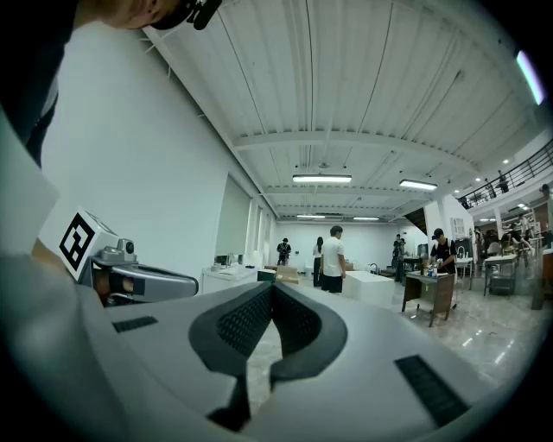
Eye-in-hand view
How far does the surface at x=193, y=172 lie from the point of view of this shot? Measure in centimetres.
138.3 centimetres

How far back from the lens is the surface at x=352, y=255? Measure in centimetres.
457.2 centimetres

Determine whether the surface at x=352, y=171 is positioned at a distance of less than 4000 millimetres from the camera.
yes

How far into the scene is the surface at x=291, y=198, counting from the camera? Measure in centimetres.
432.8 centimetres

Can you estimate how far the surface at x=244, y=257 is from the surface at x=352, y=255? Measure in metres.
4.051 metres

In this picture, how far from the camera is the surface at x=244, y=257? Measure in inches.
127.5 inches

